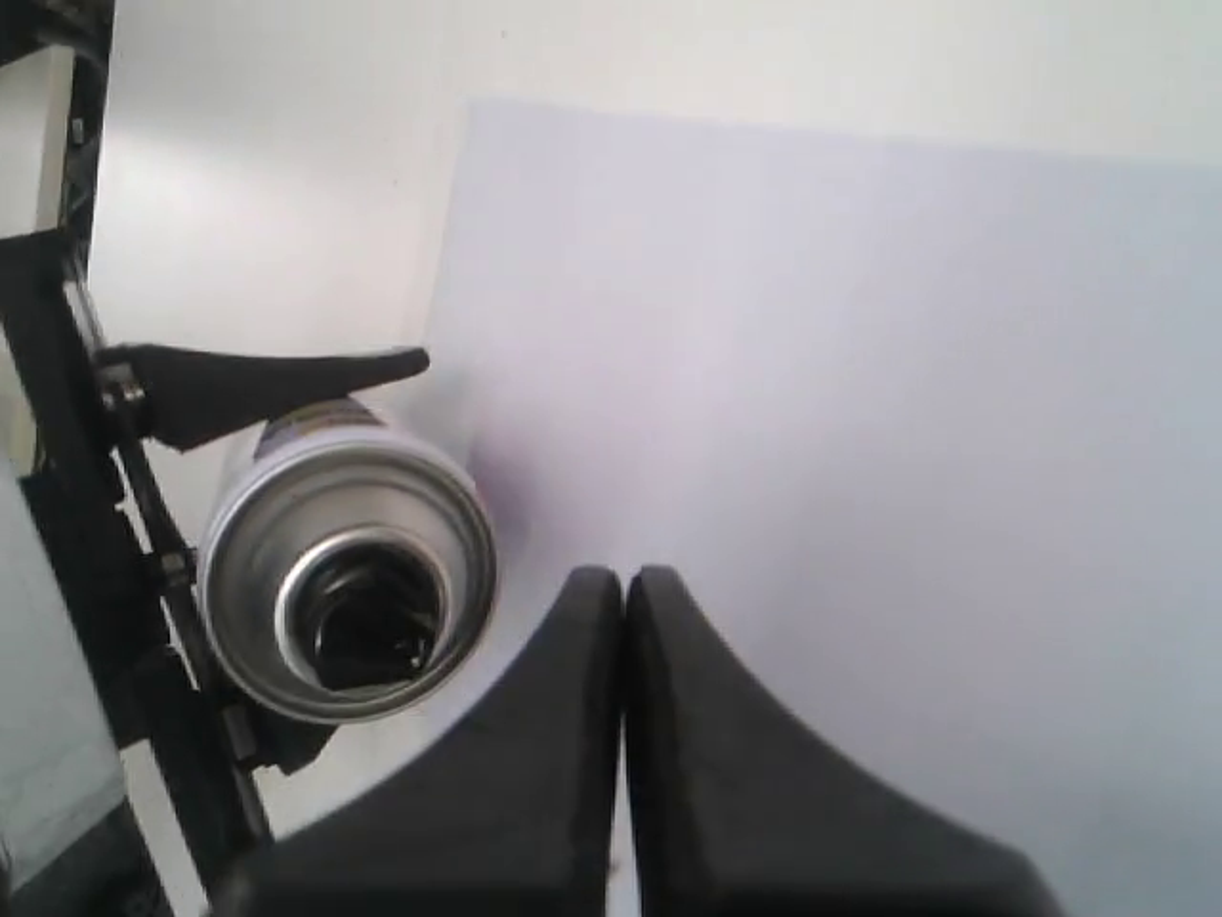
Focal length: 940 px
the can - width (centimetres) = 7
